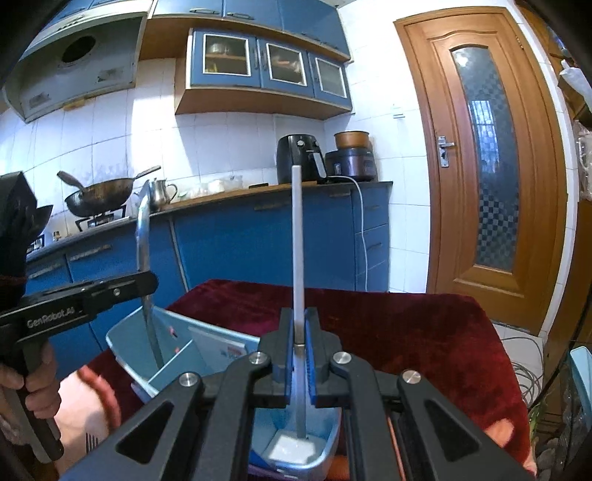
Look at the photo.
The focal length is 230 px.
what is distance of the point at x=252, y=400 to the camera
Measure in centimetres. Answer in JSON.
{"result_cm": 6.2}

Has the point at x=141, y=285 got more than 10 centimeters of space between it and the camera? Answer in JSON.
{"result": true}

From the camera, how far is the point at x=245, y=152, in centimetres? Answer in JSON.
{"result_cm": 122.8}

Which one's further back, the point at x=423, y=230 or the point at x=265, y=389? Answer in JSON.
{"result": "point at x=423, y=230"}

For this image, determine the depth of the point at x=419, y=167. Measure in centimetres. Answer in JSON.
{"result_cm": 112.4}

